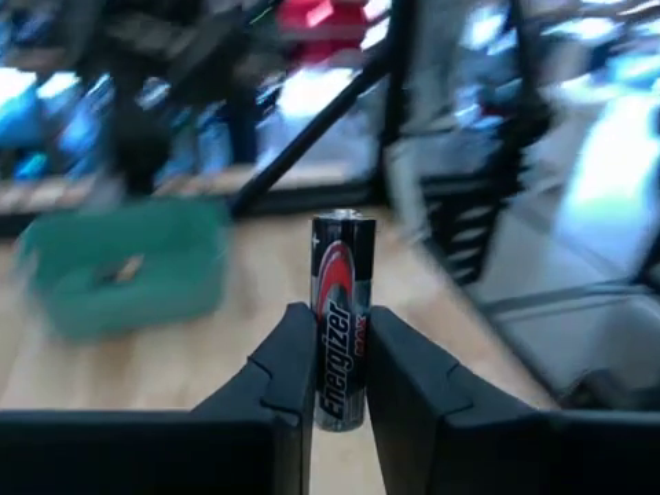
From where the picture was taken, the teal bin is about 557 mm away.
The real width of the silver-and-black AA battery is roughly 11 mm.
